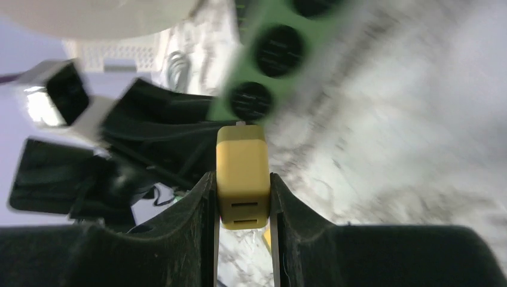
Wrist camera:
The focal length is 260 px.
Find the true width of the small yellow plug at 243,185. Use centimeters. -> 2.6 centimeters
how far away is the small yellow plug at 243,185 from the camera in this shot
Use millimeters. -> 125 millimeters
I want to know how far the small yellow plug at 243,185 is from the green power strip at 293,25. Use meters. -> 0.100 meters
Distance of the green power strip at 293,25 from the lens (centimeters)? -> 15.5 centimeters
